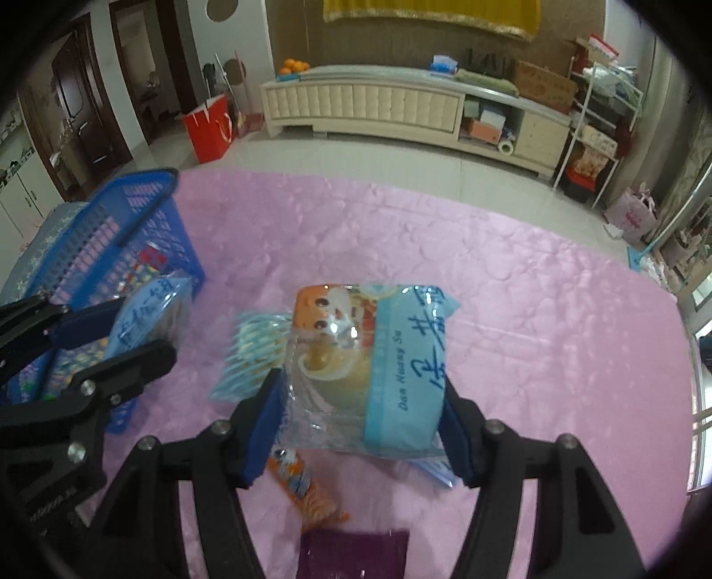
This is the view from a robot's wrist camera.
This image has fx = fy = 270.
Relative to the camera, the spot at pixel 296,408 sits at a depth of 3.9 in.
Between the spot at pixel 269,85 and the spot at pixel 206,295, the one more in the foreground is the spot at pixel 206,295.
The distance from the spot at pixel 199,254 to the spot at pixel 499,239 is 14.2 in.
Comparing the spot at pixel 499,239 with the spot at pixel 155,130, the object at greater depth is the spot at pixel 155,130.
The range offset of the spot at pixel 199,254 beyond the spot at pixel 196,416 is 4.0 in.
